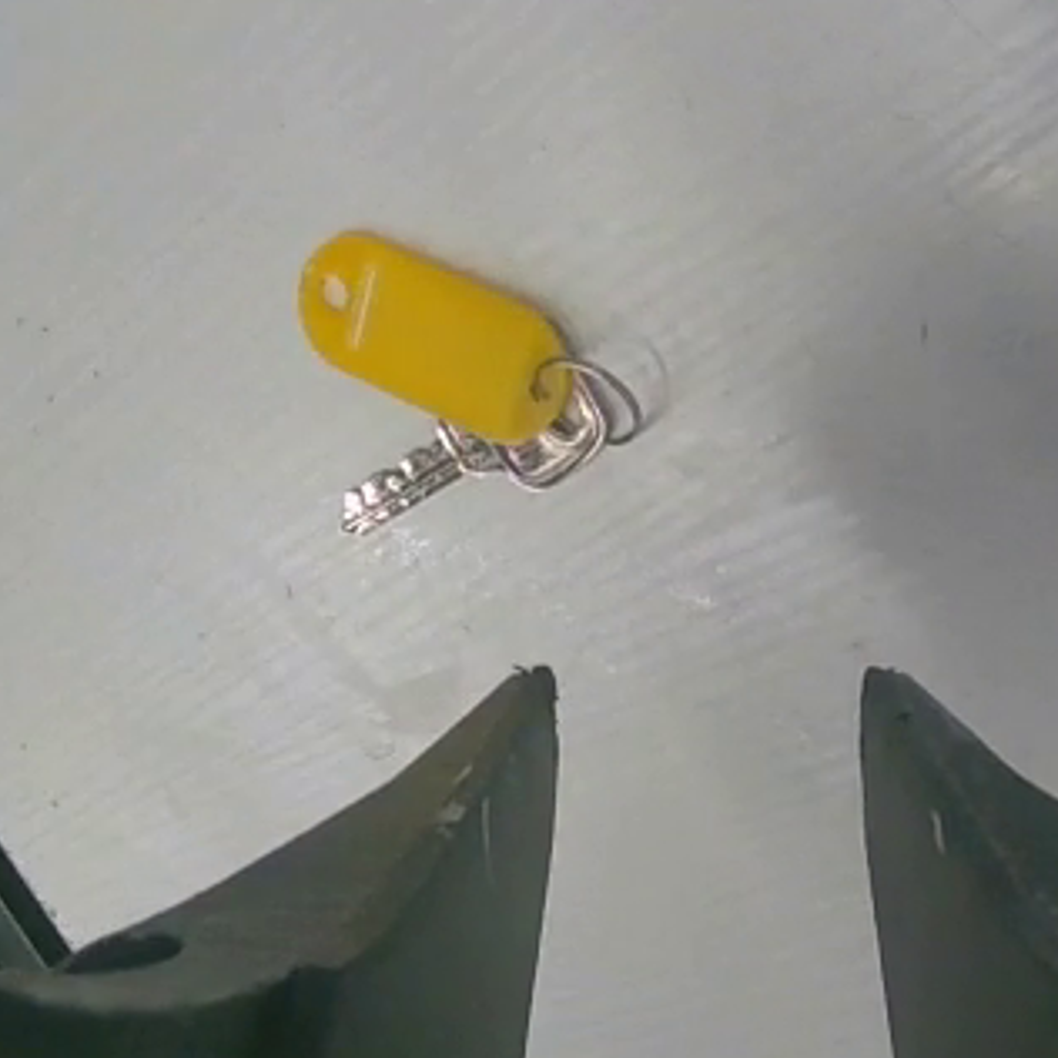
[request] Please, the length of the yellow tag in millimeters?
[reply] 47
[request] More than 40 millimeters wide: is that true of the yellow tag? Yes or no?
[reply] No
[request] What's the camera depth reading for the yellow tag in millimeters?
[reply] 202
